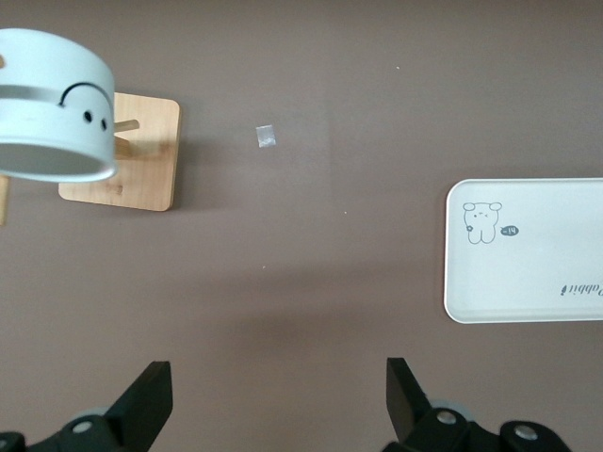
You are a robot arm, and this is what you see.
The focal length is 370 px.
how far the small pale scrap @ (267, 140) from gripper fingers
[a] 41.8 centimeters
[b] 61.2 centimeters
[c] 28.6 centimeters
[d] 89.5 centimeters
a
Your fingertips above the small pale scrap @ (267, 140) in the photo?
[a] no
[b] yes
a
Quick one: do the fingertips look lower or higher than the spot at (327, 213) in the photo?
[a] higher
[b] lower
b
